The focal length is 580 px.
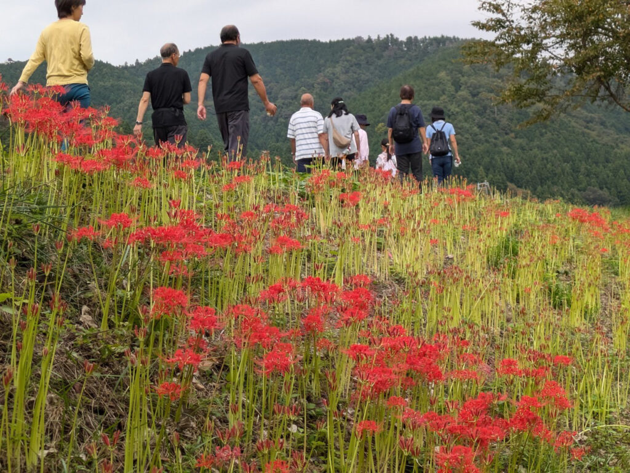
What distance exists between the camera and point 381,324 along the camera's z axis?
10.1 feet

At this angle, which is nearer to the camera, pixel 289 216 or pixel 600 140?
pixel 289 216

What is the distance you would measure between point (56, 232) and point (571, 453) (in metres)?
3.43

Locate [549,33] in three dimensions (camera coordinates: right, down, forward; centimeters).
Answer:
(842, -731, 2072)

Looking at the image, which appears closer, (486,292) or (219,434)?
(219,434)

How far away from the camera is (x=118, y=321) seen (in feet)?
11.1

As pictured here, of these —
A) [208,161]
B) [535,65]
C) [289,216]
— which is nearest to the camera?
[289,216]

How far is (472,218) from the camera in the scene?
820 cm

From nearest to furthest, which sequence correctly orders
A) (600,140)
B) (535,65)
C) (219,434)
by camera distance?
(219,434)
(535,65)
(600,140)

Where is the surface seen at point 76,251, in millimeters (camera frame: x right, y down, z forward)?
(-1584, 98, 3826)

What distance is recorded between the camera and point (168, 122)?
777 cm

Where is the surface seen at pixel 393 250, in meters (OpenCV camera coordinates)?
(0.83, 0.14, 6.12)

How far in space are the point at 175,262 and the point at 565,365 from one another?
249cm

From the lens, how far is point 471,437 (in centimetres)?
237

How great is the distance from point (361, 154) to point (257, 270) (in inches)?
307

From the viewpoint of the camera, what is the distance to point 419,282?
16.7ft

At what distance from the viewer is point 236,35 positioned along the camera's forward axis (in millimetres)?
7887

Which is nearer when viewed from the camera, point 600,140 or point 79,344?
point 79,344

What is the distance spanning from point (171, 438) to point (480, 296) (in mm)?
3148

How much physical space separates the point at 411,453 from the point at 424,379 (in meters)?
0.42

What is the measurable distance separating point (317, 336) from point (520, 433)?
3.94ft

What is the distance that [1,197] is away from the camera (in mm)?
3453

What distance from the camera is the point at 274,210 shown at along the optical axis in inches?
186
